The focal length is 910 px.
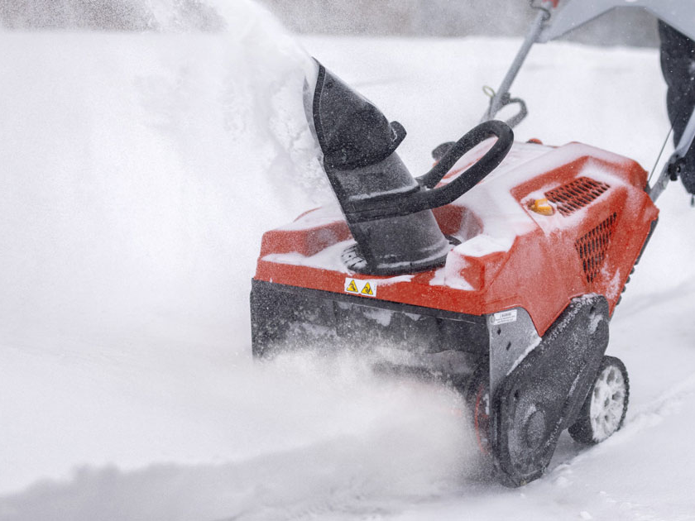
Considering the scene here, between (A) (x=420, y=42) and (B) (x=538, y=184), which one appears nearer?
(B) (x=538, y=184)

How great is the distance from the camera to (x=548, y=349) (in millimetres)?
1974

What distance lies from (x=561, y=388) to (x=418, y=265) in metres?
0.44

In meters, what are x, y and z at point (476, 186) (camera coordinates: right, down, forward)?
(0.32, -0.18, 2.22)

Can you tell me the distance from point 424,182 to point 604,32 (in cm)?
584

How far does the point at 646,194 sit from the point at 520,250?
683 millimetres

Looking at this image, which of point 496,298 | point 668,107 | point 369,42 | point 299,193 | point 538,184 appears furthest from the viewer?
point 369,42

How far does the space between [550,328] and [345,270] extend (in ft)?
1.58

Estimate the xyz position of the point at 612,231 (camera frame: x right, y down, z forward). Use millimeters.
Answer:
(693, -77, 2329)

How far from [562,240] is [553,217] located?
65 mm

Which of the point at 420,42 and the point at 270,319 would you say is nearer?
the point at 270,319

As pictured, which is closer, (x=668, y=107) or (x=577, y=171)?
(x=577, y=171)

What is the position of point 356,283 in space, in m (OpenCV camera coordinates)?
(0.02, 0.05, 2.02)

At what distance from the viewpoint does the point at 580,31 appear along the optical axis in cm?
724

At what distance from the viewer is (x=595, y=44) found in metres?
7.31

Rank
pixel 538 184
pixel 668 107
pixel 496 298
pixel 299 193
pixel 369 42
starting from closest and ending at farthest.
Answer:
pixel 496 298 < pixel 538 184 < pixel 668 107 < pixel 299 193 < pixel 369 42

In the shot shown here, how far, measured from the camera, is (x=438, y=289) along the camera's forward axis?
1886 millimetres

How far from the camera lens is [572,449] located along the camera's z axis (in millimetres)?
2309

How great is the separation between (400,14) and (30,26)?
234 cm

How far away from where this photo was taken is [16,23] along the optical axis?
3.54m

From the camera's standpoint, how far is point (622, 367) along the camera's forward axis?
91.7 inches

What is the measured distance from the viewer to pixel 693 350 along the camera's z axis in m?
3.03

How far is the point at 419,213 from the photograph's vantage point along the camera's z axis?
2.03 metres
